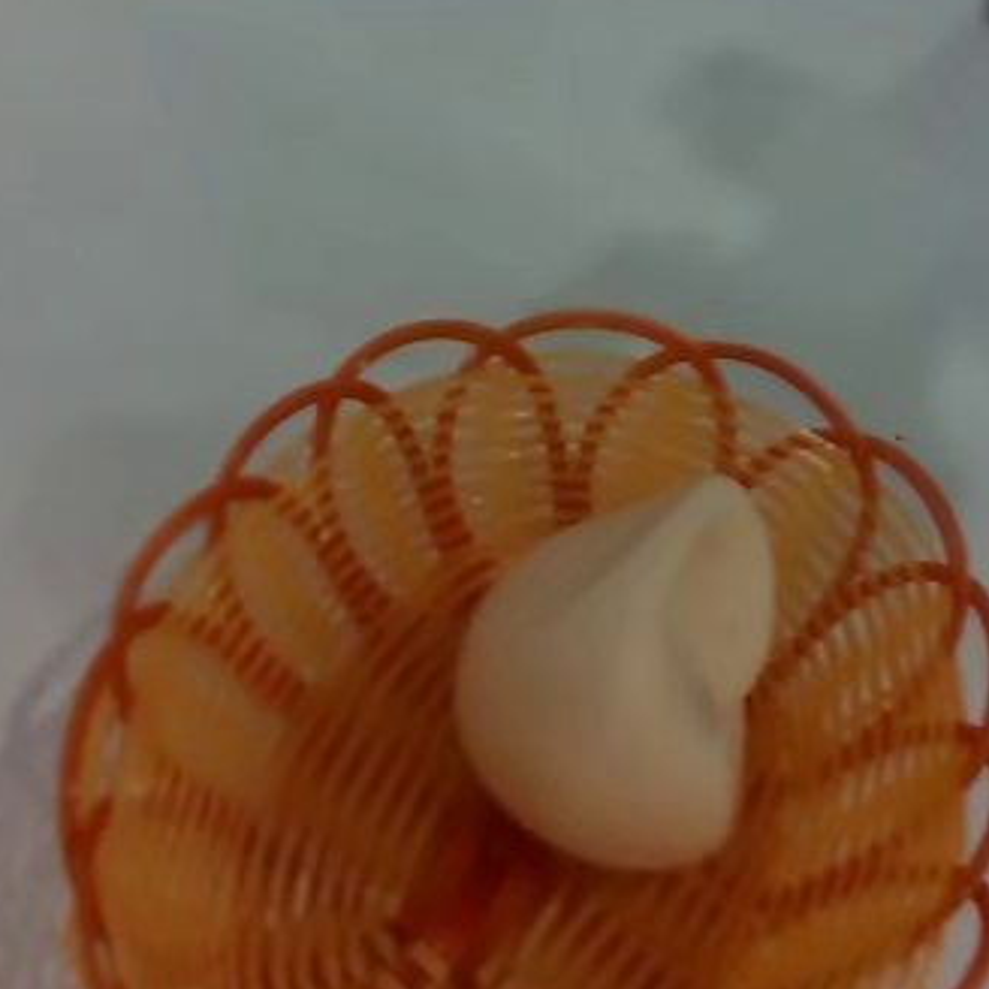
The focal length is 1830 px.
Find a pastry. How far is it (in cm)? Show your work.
Pixel: (622, 673)
Edge pixels: (467, 630), (750, 690)
Size in pixels = sqrt((750 - 467)^2 + (690 - 630)^2) = 289 px
Real size ≈ 4.7 cm
Depth = focal length * real size / size in pixels = 1830 * 4.7 / 289 = 29.8 cm
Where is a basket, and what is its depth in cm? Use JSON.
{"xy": [224, 679], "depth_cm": 29.0}
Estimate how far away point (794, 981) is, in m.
0.29
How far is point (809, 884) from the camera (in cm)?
30.1
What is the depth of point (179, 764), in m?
0.28
